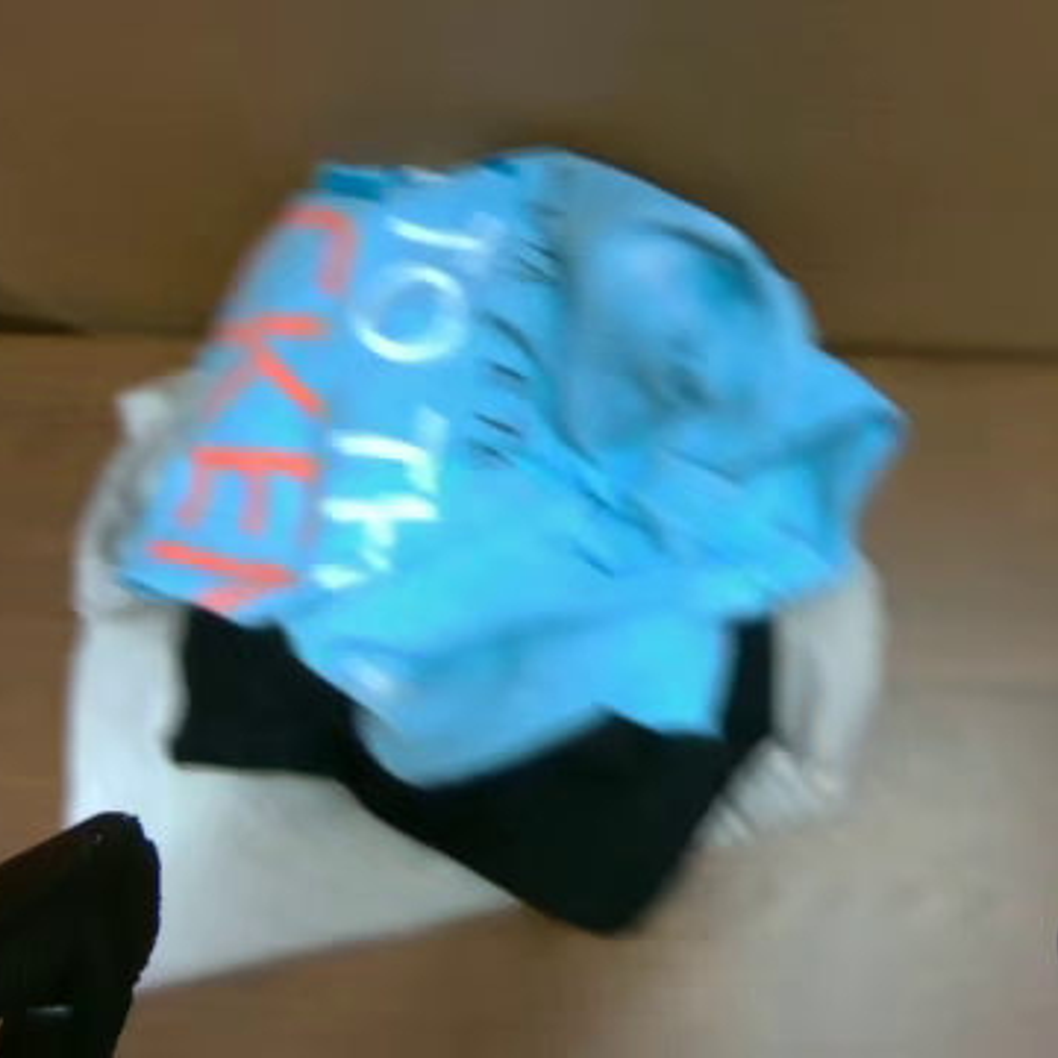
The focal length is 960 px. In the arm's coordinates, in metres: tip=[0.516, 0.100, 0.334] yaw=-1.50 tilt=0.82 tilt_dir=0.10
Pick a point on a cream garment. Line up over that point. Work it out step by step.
Cream garment: pixel (298, 880)
Where the gripper would land: (633, 891)
Offset right in the image ≈ -0.121 m
Offset up in the image ≈ 0.003 m
Image right, in the arm's axes = (cos(yaw), sin(yaw)) = (cos(-1.50), sin(-1.50)) = (0.071, -0.997)
Image up, in the arm's axes = (-sin(yaw), cos(yaw)) = (0.997, 0.071)
Move = offset right × image right + offset up × image up = -0.121 × (0.071, -0.997) + 0.003 × (0.997, 0.071) = (-0.006, 0.121) m
Target = tip + move = (0.516, 0.100) + (-0.006, 0.121) = (0.510, 0.221) m
Distance to move = √((-0.006)² + 0.121²) = 0.121 m
Lined up before the move (within 0.02 m)? 0.121 ≥ 0.02, so no
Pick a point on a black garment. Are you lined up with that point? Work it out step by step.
Black garment: pixel (571, 824)
Where the gripper would land: (633, 891)
Offset right in the image ≈ -0.021 m
Offset up in the image ≈ 0.022 m
Image right, in the arm's axes = (cos(yaw), sin(yaw)) = (cos(-1.50), sin(-1.50)) = (0.071, -0.997)
Image up, in the arm's axes = (-sin(yaw), cos(yaw)) = (0.997, 0.071)
Move = offset right × image right + offset up × image up = -0.021 × (0.071, -0.997) + 0.022 × (0.997, 0.071) = (0.020, 0.022) m
Target = tip + move = (0.516, 0.100) + (0.020, 0.022) = (0.536, 0.122) m
Distance to move = √(0.020² + 0.022²) = 0.030 m
Lined up (within 0.02 m)? 0.030 ≥ 0.02, so no
